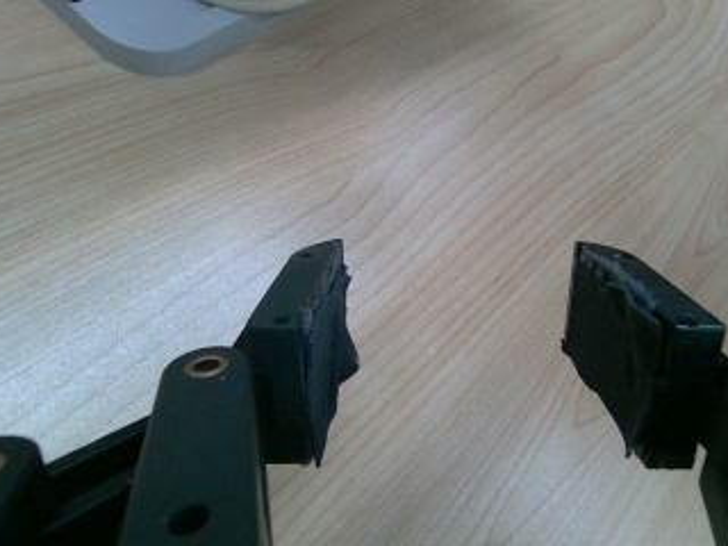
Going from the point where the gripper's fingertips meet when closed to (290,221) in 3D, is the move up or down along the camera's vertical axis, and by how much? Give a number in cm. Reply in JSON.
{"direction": "up", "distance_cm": 2.0}

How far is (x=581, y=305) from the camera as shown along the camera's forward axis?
0.096m

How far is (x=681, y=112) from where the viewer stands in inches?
11.09

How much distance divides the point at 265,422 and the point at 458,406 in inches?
4.35

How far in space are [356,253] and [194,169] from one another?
6.2 centimetres

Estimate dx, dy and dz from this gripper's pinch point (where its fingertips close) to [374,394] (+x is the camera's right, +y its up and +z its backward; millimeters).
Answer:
(-17, -39, -56)

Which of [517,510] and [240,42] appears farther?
[240,42]

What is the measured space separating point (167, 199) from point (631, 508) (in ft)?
0.667

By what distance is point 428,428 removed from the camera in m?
0.168

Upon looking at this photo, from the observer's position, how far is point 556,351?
0.194 meters

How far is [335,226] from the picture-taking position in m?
0.184

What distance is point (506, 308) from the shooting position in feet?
0.637

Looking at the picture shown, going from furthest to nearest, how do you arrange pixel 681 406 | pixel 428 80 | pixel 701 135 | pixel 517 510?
1. pixel 701 135
2. pixel 428 80
3. pixel 517 510
4. pixel 681 406

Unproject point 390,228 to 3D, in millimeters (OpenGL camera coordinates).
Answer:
(10, 17, -191)

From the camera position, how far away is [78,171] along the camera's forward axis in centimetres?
16.3

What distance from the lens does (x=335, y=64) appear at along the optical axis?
210 millimetres

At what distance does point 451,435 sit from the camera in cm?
16.9

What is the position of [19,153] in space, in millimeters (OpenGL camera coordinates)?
(-104, 36, -160)

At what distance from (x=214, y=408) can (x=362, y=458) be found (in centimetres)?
10.4

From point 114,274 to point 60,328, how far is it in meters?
0.021

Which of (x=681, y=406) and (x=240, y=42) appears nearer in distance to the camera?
(x=681, y=406)

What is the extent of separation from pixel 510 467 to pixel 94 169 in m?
0.172

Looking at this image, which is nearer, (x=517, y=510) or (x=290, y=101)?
(x=517, y=510)

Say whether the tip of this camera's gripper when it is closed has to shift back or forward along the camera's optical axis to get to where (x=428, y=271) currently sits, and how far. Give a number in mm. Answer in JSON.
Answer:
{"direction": "forward", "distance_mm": 79}

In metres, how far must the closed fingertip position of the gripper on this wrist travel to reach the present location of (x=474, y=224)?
0.100

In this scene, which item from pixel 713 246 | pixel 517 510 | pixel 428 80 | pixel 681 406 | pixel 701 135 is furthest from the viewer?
pixel 701 135

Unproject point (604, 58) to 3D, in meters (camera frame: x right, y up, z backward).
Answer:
(0.140, 0.126, -0.275)
